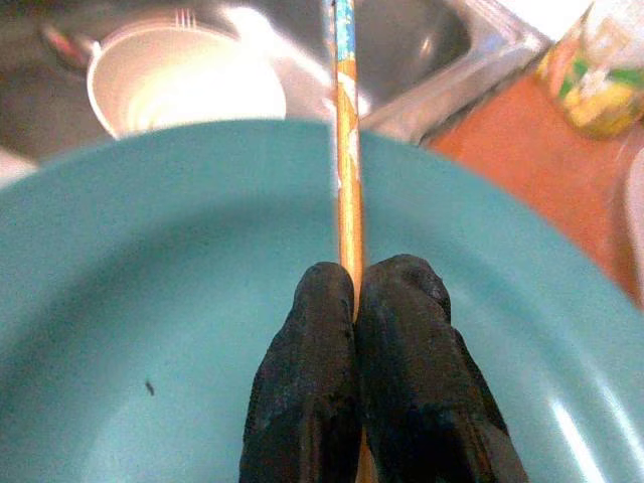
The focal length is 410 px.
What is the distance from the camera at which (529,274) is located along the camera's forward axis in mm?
148

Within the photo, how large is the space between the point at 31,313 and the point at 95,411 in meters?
0.028

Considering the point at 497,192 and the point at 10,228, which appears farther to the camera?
the point at 497,192

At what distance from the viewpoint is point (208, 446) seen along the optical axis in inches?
4.02

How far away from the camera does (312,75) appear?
464 millimetres

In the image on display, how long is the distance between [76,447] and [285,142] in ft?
0.343

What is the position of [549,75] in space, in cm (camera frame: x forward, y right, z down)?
(30.3, 17.3, -12.3)

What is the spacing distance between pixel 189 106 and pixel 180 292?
0.323m

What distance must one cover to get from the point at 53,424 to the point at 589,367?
158 millimetres

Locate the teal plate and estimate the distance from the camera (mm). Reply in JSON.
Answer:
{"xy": [120, 302], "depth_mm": 110}

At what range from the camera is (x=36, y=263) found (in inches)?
3.88

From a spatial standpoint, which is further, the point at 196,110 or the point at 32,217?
the point at 196,110

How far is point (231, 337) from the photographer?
0.386 ft

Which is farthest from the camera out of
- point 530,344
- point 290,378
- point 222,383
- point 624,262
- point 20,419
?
point 624,262

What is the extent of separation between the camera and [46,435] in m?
0.091

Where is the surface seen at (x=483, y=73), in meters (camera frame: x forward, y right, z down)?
(0.287, 0.116, -0.117)

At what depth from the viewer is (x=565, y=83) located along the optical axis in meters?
0.292

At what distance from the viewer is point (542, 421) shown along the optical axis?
0.132 meters
